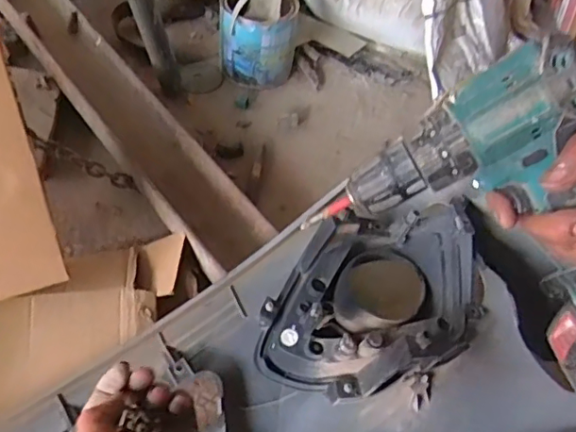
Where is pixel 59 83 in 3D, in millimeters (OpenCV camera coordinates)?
(-441, -255, 1070)

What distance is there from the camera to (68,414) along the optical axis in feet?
2.247

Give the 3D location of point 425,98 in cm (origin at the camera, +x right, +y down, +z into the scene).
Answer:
(30.2, -25.8, 122.2)

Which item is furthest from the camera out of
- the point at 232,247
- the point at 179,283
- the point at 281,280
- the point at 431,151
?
the point at 232,247

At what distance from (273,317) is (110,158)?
1.588 ft

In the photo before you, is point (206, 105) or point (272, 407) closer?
point (272, 407)

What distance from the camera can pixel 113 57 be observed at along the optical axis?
43.47 inches

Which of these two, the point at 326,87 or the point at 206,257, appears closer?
the point at 206,257

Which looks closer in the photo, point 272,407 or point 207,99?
point 272,407

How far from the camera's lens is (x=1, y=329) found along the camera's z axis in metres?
0.739

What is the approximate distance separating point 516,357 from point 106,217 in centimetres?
67.7

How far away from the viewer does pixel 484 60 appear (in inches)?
48.82

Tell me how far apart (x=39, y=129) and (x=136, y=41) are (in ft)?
1.032

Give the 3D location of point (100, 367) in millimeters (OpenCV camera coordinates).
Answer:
(-237, 192, 703)

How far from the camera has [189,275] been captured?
0.857m

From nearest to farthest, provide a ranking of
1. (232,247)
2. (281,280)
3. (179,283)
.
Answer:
(281,280)
(179,283)
(232,247)

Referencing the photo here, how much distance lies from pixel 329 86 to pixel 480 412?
773 millimetres

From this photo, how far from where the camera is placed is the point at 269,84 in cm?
117.5

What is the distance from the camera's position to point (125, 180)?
94.0 cm

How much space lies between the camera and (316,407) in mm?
685

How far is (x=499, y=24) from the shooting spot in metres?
1.239

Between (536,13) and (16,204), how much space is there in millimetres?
1178

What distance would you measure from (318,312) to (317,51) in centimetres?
79.4
